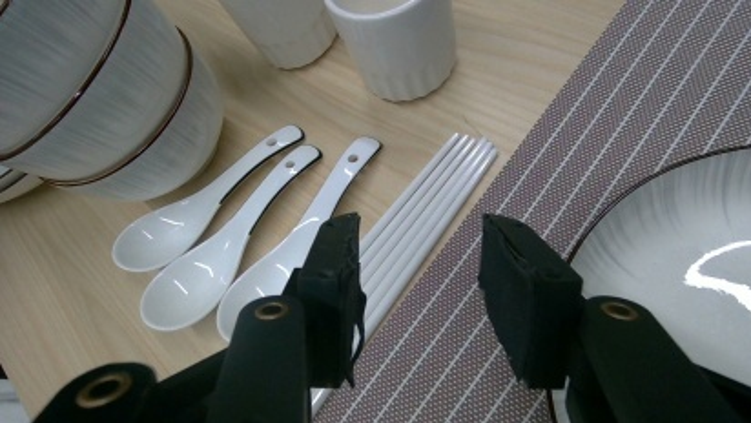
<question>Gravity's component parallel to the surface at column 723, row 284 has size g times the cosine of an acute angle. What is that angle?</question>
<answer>80°</answer>
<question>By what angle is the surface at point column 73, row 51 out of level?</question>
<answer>78°</answer>
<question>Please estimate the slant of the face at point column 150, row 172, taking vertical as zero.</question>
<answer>10°</answer>
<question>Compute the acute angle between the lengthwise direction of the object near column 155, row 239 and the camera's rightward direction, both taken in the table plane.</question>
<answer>46°</answer>
